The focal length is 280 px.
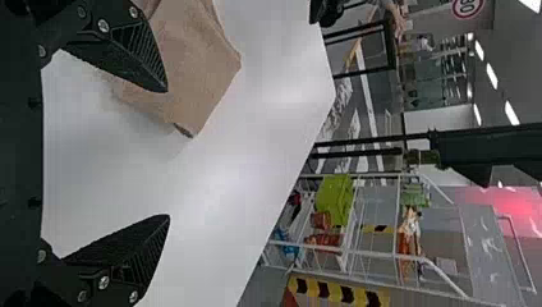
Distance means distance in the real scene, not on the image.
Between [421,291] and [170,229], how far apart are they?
158.3 centimetres

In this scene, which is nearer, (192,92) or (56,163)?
(56,163)

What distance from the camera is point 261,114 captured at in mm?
611

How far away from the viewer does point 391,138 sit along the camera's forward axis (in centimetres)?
226.6

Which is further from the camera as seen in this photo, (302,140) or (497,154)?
(497,154)

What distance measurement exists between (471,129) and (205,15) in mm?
2257

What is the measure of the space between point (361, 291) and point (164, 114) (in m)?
2.19

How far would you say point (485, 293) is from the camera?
137.3 centimetres

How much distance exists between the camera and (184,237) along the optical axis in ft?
1.33

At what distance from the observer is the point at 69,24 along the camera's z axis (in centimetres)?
11.1

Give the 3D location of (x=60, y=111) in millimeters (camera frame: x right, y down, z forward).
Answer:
(-217, -41, 278)

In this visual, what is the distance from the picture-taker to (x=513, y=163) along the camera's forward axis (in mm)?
1857

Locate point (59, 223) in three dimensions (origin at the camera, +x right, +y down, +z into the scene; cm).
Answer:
(-21.3, 7.0, 27.1)

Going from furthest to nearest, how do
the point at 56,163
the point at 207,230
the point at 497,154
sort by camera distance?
the point at 497,154
the point at 207,230
the point at 56,163

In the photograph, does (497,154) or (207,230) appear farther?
(497,154)

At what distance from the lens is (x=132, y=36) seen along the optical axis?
145 mm

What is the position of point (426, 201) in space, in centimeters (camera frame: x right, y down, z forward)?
(100.5, 32.7, 183.5)

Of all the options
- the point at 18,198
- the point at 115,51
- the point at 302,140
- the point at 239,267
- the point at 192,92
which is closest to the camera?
the point at 18,198

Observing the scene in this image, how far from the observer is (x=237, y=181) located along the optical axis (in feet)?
1.71

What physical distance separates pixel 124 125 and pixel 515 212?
9.225ft

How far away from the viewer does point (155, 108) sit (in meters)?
0.34

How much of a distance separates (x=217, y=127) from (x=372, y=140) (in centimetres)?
205.1

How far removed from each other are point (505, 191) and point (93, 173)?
2983mm
